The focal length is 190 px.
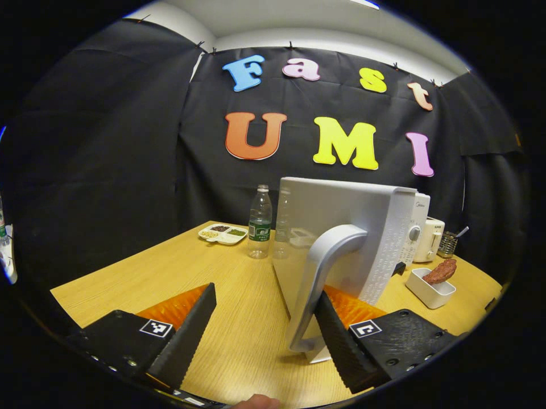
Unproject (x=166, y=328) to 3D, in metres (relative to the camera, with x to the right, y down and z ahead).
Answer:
(-0.052, 0.071, 0.058)

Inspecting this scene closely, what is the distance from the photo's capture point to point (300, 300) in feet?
0.398

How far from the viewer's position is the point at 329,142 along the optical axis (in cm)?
81.7

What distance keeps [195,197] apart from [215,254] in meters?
0.480

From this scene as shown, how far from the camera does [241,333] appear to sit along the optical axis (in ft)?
0.620

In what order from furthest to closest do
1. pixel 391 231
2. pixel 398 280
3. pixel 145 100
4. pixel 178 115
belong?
1. pixel 178 115
2. pixel 145 100
3. pixel 398 280
4. pixel 391 231

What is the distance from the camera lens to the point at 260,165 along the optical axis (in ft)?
2.726

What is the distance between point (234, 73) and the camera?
79.1cm

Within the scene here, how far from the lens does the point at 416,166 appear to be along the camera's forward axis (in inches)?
28.82

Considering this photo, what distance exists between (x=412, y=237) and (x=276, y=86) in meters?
1.005

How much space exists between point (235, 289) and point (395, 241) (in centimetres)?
29.6

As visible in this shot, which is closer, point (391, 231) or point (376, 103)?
point (391, 231)

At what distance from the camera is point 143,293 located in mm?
223

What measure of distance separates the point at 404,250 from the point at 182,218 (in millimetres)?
950

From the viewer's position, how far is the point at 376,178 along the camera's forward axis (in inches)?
31.66

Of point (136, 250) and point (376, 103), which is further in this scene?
point (376, 103)

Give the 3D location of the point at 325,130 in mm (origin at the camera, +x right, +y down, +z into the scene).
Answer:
(263, -417, 815)

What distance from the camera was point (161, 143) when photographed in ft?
2.318

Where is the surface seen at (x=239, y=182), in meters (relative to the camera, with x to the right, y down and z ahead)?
(-0.155, -0.117, 0.834)

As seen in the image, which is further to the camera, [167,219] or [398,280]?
[167,219]

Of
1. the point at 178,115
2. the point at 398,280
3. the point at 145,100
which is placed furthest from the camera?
the point at 178,115

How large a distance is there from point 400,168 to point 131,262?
115.0cm

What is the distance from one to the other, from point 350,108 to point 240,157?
2.188 feet
